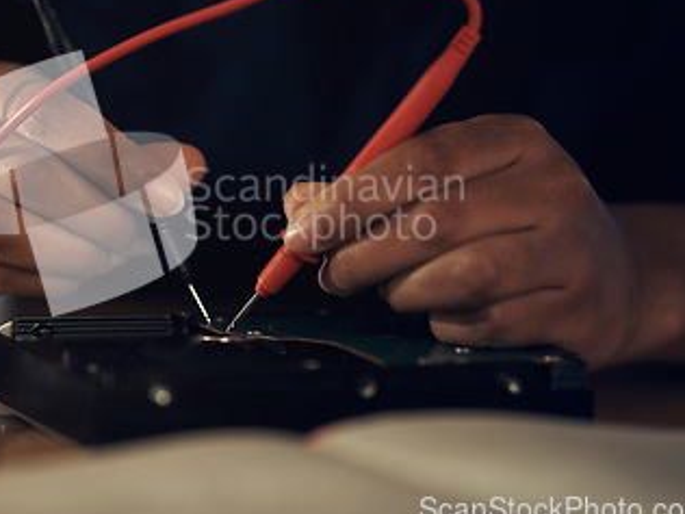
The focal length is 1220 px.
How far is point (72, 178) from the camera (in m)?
0.378
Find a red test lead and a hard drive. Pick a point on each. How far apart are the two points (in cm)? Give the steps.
Red test lead: at (386, 131), depth ~ 35.0 cm
Hard drive: at (254, 376), depth ~ 27.7 cm
Offset in the image plane ~ 7.3 cm
Depth offset = 35.0 - 27.7 = 7.3 cm
Distance = sqrt(offset in the image plane**2 + depth offset**2) = sqrt(7.3**2 + 7.3**2) = 10.3 cm
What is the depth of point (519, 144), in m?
0.366
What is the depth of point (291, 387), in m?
0.278
